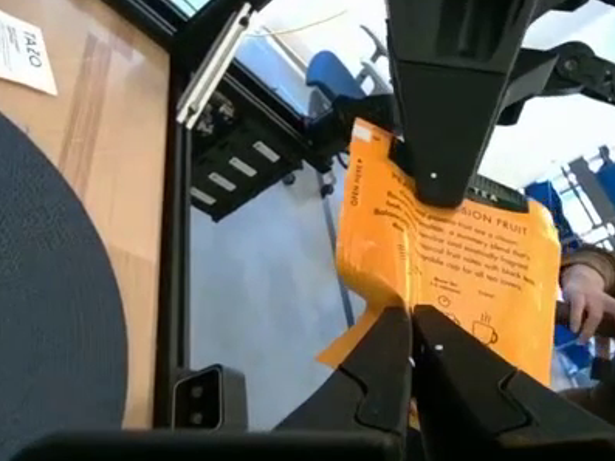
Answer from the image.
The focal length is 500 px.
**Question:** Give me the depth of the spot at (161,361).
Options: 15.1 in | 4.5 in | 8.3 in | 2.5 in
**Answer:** 15.1 in

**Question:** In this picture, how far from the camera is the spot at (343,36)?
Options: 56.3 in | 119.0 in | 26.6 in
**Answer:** 119.0 in

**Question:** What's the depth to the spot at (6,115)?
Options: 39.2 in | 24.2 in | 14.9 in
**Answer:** 14.9 in

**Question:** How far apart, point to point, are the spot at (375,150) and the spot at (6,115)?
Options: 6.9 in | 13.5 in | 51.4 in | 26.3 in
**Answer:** 13.5 in

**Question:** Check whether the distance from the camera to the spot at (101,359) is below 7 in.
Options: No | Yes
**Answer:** No

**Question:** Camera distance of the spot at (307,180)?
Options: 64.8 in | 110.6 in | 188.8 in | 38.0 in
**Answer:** 110.6 in

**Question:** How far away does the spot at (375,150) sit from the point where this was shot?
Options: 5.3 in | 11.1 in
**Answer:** 5.3 in

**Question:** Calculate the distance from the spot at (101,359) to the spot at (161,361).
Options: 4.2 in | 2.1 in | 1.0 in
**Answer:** 2.1 in

